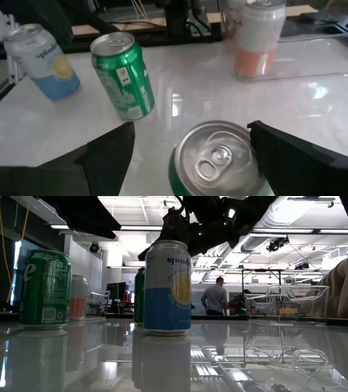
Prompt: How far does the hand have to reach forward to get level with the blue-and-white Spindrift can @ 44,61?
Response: 19.4 cm

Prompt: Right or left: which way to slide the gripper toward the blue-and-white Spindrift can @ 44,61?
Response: left

